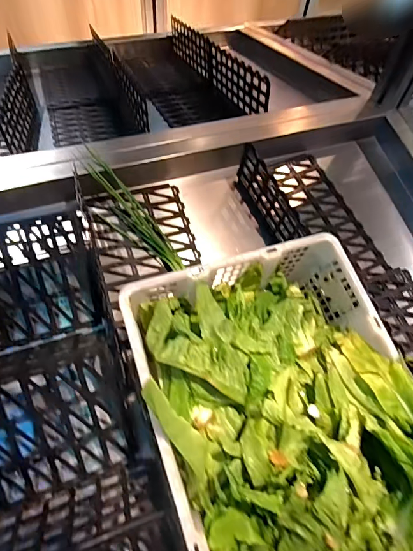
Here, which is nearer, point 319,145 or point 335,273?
point 335,273

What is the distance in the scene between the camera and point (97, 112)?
1009 millimetres

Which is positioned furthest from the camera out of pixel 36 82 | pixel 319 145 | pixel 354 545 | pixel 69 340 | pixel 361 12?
pixel 361 12

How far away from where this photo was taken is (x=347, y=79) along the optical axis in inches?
40.40

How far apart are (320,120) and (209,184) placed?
1.064 feet

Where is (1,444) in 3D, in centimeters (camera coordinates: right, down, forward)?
(-29.1, 23.9, 51.8)

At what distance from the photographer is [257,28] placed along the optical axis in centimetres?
147.5

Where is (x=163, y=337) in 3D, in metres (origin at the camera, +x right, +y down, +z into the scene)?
(-0.056, 0.080, 0.477)

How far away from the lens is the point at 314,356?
1.777 ft

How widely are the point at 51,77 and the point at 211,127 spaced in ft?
2.188

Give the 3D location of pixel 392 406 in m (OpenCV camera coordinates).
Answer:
(0.229, 0.162, 0.450)

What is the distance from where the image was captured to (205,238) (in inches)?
30.32

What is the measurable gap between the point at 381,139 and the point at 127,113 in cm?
68.1

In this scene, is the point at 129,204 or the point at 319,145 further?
the point at 319,145

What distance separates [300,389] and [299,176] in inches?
19.07

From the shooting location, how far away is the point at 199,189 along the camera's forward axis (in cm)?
79.5

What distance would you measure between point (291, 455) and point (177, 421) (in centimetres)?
14.3

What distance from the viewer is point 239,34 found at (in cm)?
140.9

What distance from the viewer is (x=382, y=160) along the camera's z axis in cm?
85.5

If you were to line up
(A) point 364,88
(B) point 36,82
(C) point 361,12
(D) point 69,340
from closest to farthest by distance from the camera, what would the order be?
(D) point 69,340, (A) point 364,88, (B) point 36,82, (C) point 361,12

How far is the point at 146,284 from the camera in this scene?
1.613ft

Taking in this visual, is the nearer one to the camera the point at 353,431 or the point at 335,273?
the point at 353,431

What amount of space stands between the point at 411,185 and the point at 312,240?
42.5 cm
